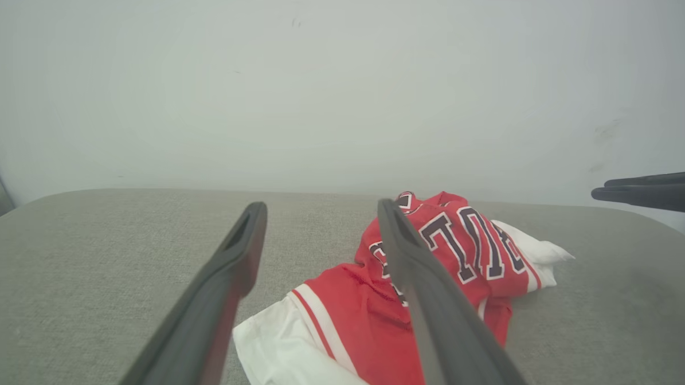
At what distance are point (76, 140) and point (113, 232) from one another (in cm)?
39.8

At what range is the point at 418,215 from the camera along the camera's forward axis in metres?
0.246

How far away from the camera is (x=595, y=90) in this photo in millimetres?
607

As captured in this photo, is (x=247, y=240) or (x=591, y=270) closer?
(x=247, y=240)

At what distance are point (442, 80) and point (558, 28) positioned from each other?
250 millimetres

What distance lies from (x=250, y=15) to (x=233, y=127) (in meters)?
0.209

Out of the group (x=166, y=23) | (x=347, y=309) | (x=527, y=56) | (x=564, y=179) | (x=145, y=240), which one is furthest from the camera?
(x=564, y=179)

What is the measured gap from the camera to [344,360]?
0.195 meters

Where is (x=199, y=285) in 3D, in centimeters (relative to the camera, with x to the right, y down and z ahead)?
(-3.5, 2.3, 6.8)

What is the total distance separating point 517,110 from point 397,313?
586mm

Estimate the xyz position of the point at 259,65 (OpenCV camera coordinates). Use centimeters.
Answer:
(-15.7, -24.1, 51.9)

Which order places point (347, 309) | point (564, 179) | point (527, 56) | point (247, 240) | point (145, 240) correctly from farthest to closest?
point (564, 179) → point (527, 56) → point (145, 240) → point (347, 309) → point (247, 240)

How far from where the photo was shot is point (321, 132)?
589 mm

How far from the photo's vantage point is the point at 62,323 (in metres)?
0.211

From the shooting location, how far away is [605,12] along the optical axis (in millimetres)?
535

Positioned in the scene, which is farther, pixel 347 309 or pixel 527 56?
pixel 527 56

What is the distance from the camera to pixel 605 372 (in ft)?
0.724

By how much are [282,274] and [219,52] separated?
440 mm

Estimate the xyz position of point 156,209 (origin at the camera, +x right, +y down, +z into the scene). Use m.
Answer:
(-0.256, 0.023, 0.375)

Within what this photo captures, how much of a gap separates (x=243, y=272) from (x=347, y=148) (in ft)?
1.798

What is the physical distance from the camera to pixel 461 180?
0.679 metres

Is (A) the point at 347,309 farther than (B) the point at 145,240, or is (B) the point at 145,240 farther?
(B) the point at 145,240

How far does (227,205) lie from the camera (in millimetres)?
398
